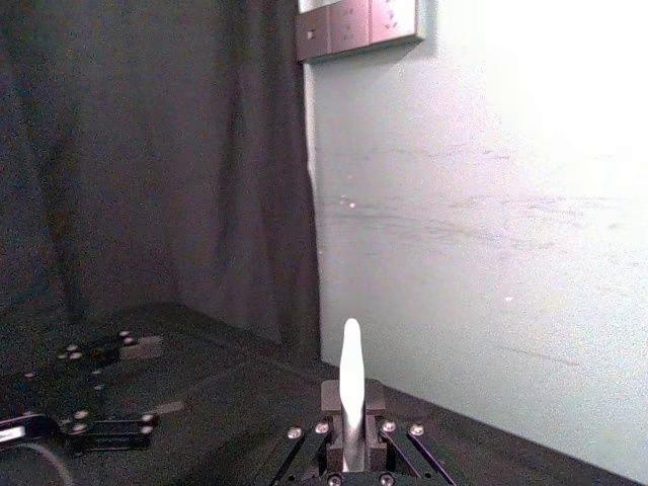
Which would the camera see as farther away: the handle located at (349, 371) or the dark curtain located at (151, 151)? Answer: The dark curtain.
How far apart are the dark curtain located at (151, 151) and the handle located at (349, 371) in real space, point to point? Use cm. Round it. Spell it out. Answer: Seventy centimetres.
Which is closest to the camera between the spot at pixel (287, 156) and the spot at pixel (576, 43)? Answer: The spot at pixel (576, 43).
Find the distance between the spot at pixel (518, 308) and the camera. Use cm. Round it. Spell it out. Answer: Sixty-six centimetres.
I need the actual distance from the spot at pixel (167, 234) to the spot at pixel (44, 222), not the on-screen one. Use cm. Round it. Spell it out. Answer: Twenty centimetres.
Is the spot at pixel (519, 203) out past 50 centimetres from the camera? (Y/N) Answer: Y.
